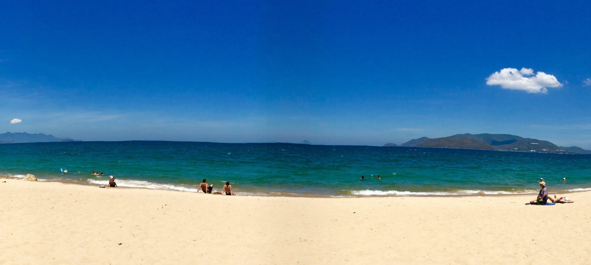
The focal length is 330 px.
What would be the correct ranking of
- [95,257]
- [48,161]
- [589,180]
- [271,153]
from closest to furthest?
[95,257]
[589,180]
[48,161]
[271,153]

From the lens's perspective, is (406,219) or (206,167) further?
(206,167)

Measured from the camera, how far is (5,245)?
6837mm

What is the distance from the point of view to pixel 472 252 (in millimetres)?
7177

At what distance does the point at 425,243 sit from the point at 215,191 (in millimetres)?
15801

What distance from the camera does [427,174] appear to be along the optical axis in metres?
30.5

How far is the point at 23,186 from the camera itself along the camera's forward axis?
16481 millimetres

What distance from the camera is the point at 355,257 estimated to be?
22.8ft

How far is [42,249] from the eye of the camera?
266 inches

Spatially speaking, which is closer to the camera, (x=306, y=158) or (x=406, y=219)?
(x=406, y=219)

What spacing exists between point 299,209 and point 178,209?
417cm

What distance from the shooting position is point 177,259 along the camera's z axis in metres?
6.65

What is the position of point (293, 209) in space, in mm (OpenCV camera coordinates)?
(-72, 2841, 11933)

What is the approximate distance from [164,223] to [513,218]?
1085cm

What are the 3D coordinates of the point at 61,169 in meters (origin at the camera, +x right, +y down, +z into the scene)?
(-19.82, 3.18, 27.96)

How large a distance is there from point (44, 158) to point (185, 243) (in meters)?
48.1

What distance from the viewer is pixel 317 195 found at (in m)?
18.5

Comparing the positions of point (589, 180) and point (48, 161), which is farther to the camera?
point (48, 161)

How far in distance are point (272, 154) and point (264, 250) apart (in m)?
59.3

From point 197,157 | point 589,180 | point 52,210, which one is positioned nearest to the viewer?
point 52,210

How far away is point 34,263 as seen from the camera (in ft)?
20.0

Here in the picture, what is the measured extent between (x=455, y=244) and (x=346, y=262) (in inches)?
115

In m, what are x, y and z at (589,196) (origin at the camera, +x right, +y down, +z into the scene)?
(15.92, 3.49, 17.38)
